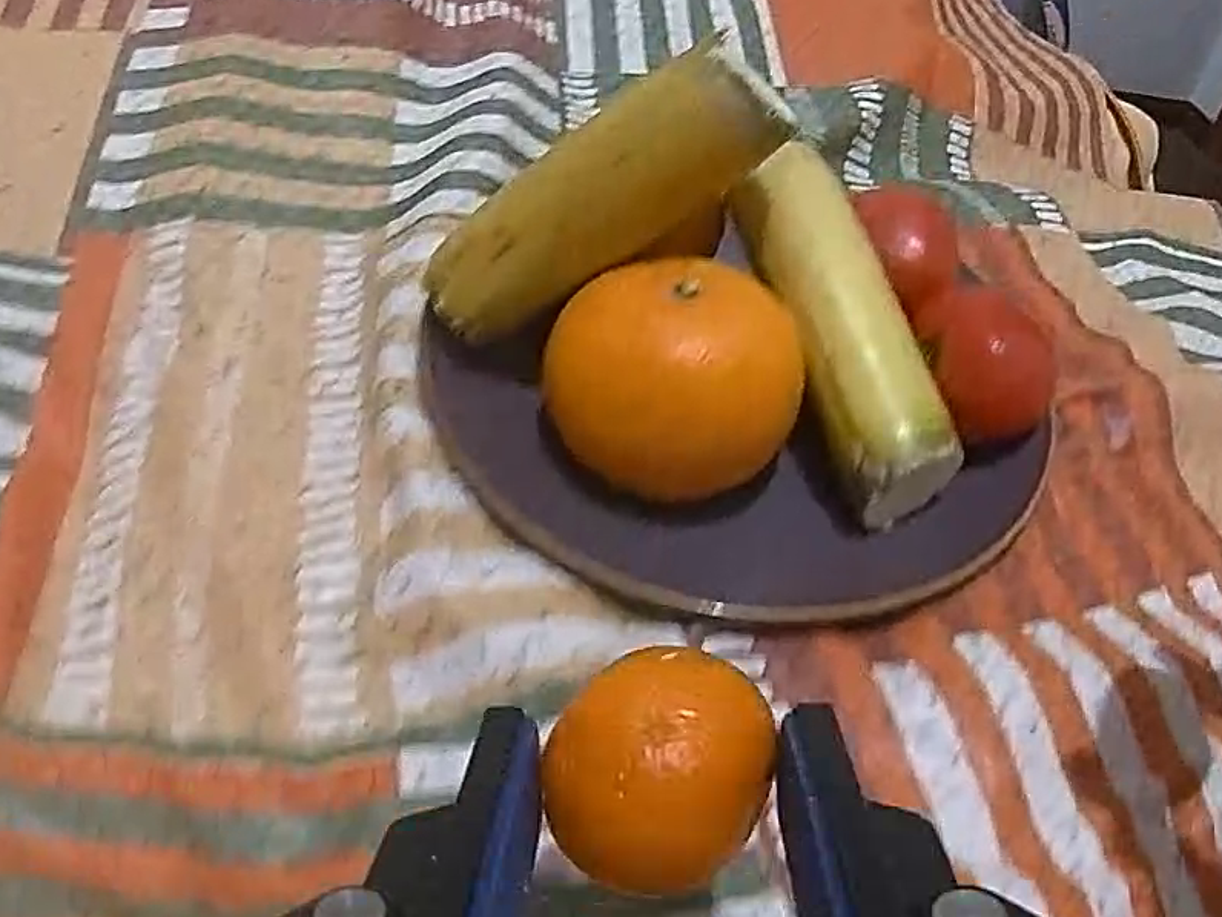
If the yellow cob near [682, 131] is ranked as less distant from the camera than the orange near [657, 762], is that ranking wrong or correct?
wrong
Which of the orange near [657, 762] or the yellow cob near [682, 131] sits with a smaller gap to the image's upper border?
the yellow cob
